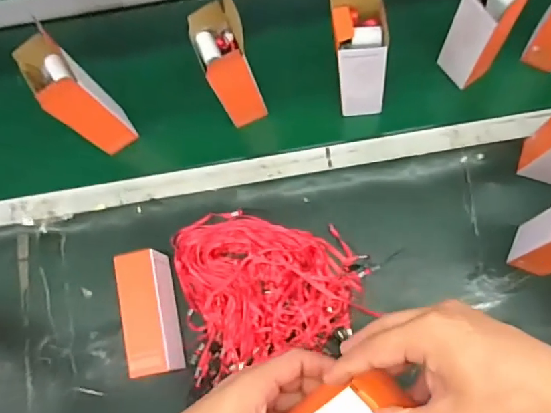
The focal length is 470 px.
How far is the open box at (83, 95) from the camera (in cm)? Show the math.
Opposite edges: (21, 44), (123, 149)
True size ≈ 20.9 cm
Size in the image = √((123 − 21)² + (149 − 44)²) = 146 px
Distance from the camera = focal length × true size ÷ size in the image = 470 × 20.9 ÷ 146 = 67.3 cm
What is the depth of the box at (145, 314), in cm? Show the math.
Opposite edges: (140, 250), (158, 374)
True size ≈ 18.6 cm
Size in the image = √((158 − 140)² + (374 − 250)²) = 125 px
Distance from the camera = focal length × true size ÷ size in the image = 470 × 18.6 ÷ 125 = 69.9 cm
